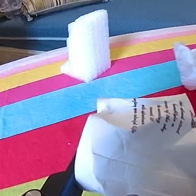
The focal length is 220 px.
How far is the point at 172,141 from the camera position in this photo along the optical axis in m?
0.087

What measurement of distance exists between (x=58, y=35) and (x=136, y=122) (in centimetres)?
111.6

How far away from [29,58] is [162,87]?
0.836 ft

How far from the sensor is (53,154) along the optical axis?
0.202 meters

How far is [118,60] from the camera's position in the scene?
337 millimetres

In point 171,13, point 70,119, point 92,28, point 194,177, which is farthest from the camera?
point 171,13

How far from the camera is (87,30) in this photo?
10.42 inches

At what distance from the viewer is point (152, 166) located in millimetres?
85

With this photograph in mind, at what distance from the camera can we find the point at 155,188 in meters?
0.084

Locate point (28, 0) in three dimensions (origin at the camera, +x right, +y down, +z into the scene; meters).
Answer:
(-0.485, -0.629, 1.278)

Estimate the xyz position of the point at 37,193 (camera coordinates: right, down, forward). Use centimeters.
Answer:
(-2.6, 3.7, 7.9)

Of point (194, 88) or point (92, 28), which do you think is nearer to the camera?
point (194, 88)

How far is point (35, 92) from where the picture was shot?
0.975 feet

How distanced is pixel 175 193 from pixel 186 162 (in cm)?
1.5

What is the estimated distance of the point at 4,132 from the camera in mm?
237

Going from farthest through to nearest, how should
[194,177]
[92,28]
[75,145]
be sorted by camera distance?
[92,28] > [75,145] > [194,177]

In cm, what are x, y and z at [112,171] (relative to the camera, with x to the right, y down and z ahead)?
(0.5, 3.1, 8.7)

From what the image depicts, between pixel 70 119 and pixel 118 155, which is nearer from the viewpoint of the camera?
pixel 118 155

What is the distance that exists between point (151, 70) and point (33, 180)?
0.214 metres

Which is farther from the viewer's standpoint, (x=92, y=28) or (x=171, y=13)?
(x=171, y=13)

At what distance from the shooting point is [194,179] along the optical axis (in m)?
0.082

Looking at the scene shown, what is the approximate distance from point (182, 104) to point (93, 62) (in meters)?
0.202

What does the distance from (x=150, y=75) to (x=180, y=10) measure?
3.168ft
